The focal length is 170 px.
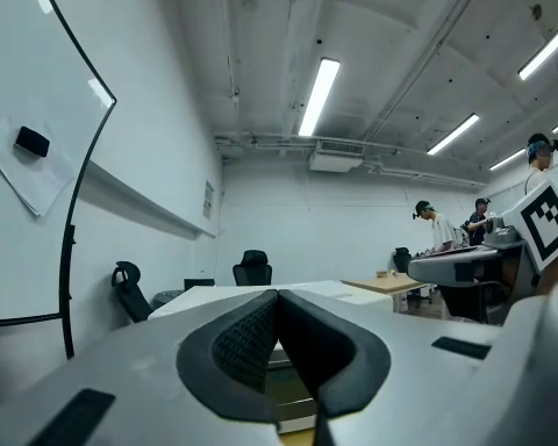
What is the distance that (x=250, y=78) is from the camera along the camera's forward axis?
1.779 meters

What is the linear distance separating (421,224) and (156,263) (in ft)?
16.184

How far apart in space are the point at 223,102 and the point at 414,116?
3.376 metres

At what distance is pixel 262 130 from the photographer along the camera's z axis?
2.775 m

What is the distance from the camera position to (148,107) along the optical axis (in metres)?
0.871

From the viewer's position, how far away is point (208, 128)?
2.227 m

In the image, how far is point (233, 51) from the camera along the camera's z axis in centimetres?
129.8

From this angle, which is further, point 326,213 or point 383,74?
point 326,213

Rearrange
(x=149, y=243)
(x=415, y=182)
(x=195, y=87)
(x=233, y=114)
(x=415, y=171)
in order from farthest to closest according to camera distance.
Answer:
(x=415, y=182) > (x=415, y=171) > (x=233, y=114) > (x=195, y=87) > (x=149, y=243)

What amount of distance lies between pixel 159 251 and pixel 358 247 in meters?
3.190

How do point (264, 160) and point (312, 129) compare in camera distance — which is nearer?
point (312, 129)

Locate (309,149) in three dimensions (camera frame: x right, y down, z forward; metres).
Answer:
(0.579, -1.358, 3.037)

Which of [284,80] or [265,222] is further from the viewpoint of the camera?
[265,222]

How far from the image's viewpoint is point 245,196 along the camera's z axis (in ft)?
10.544

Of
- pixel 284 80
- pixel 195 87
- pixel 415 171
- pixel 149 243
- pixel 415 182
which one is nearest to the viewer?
pixel 149 243

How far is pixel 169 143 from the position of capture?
1237mm

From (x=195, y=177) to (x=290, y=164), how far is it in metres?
2.071

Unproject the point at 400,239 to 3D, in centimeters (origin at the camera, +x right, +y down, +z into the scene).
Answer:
(260.0, 40.5, 337.4)

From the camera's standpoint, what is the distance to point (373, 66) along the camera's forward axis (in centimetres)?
162.1

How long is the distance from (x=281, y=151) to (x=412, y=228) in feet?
10.977

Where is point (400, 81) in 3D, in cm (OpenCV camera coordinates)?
(179.5, -198.9, 177.3)

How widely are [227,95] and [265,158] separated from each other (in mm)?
1741

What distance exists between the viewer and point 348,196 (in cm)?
343.6
